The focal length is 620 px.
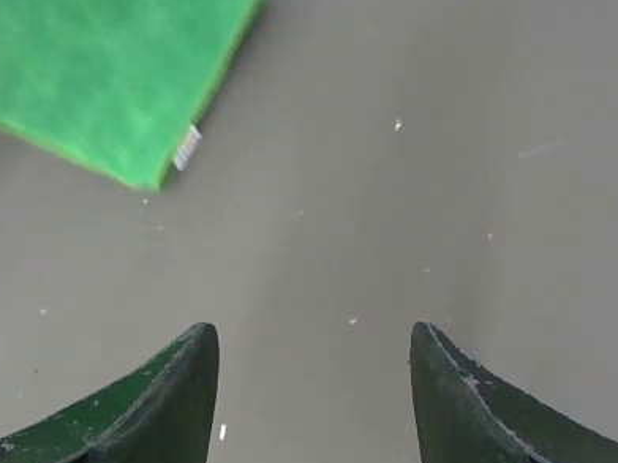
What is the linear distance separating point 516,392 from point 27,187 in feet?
1.26

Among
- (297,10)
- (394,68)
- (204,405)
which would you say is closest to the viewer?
(204,405)

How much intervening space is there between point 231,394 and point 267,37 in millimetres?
207

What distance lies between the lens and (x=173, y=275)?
1.159 feet

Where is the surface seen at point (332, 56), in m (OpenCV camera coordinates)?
(0.014, -0.099, 0.353)

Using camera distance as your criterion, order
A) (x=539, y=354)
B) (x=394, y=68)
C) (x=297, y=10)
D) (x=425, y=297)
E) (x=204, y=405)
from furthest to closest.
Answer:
(x=297, y=10) > (x=394, y=68) > (x=425, y=297) > (x=539, y=354) > (x=204, y=405)

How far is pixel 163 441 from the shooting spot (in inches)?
3.75

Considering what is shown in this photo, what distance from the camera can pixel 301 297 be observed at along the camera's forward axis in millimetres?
323

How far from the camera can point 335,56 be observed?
35.3cm

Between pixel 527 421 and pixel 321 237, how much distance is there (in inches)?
9.60

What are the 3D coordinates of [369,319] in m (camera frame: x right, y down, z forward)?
(0.030, 0.044, 0.308)

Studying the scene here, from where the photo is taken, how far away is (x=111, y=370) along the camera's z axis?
1.156ft

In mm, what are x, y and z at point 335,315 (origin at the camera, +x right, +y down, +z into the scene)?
(14, 43, 314)

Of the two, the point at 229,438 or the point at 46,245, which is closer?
the point at 229,438

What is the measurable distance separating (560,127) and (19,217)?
1.082 feet

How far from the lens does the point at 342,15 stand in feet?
1.18

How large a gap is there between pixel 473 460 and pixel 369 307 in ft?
0.73

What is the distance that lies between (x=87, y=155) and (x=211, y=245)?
0.267 ft

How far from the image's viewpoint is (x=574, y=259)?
0.923 ft

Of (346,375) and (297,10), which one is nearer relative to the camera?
(346,375)

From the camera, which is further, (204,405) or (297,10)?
(297,10)

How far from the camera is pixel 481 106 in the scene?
316 mm

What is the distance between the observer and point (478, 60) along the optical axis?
322mm
